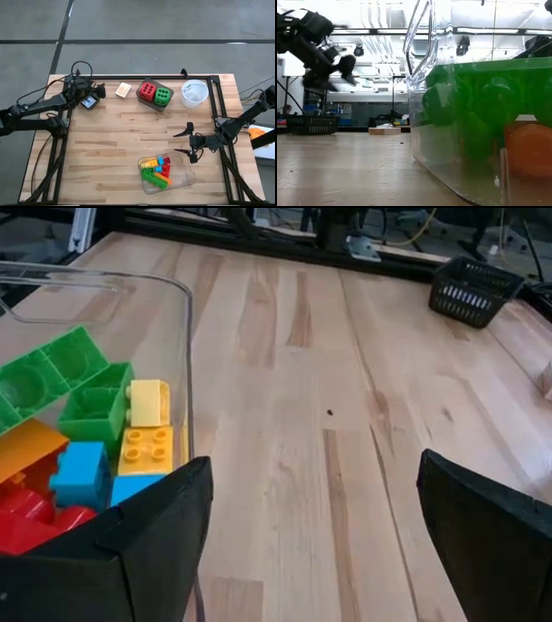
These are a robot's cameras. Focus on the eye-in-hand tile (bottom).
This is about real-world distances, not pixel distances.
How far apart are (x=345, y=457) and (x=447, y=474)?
0.213m

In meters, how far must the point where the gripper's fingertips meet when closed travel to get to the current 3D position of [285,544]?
0.142

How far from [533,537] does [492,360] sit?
47.0 cm

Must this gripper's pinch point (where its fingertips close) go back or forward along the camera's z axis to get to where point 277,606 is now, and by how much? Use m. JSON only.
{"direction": "forward", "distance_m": 0.098}

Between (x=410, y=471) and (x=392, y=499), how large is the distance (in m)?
0.036

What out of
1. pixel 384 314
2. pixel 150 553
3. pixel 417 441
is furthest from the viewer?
pixel 384 314

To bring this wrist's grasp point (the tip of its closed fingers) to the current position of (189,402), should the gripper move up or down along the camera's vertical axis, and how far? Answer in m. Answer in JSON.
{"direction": "up", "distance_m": 0.028}

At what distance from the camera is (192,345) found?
0.391 m

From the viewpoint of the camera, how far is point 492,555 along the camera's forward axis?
0.237 ft

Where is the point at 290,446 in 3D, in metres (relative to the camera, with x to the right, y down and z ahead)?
(0.011, 0.025, 0.300)

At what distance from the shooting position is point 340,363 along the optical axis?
404 mm

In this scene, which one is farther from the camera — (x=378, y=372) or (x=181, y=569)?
(x=378, y=372)

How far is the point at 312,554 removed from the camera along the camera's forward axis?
23.3cm

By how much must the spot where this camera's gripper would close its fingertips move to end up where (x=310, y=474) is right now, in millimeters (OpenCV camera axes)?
(12, 27, 173)

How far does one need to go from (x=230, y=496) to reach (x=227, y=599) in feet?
0.225

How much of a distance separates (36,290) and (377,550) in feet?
1.467

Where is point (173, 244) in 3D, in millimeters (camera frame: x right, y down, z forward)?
(-166, -275, 605)

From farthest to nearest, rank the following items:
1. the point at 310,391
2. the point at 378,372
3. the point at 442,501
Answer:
the point at 378,372
the point at 310,391
the point at 442,501

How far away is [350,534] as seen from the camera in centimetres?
24.7

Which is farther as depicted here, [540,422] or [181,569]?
[540,422]

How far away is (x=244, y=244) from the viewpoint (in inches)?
24.18

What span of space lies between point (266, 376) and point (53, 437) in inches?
7.61

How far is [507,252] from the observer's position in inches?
155.09

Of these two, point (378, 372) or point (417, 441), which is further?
point (378, 372)

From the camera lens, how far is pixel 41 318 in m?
0.383

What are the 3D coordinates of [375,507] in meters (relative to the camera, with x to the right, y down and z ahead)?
(0.071, 0.066, 0.267)

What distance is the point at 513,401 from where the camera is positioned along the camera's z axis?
39.7 cm
